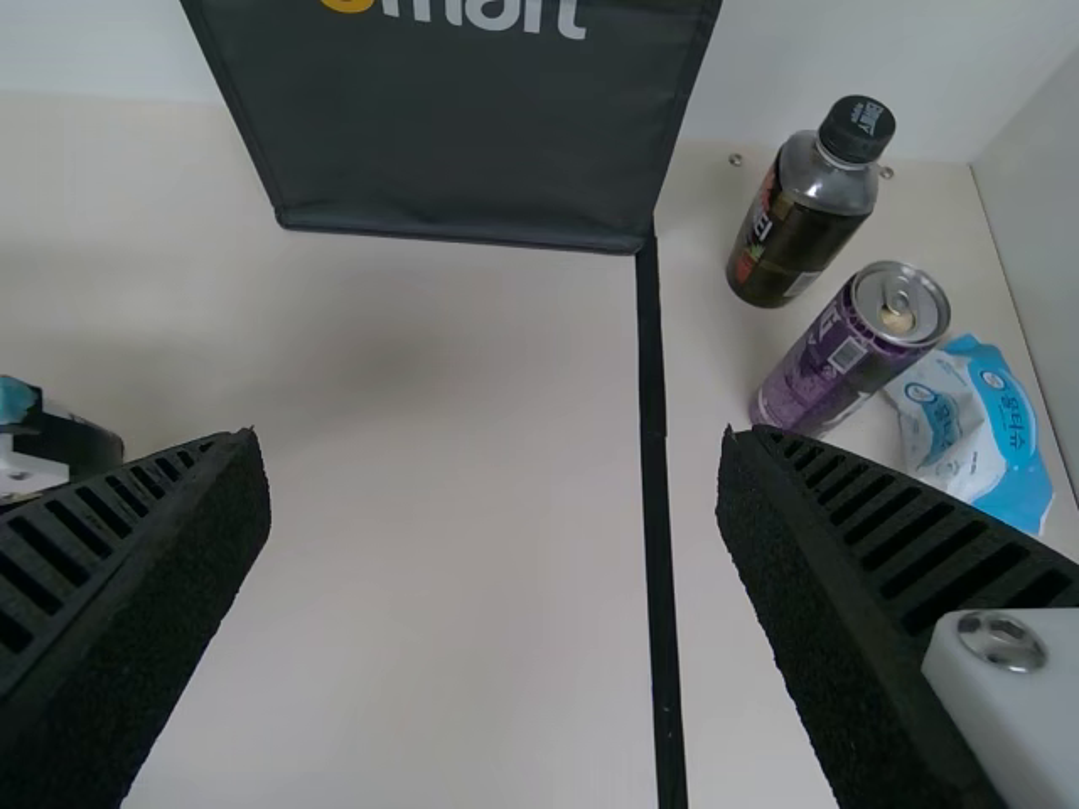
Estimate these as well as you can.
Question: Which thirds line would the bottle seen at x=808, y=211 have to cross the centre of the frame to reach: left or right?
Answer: left

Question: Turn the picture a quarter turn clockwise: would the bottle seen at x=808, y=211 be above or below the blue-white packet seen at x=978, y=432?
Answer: above

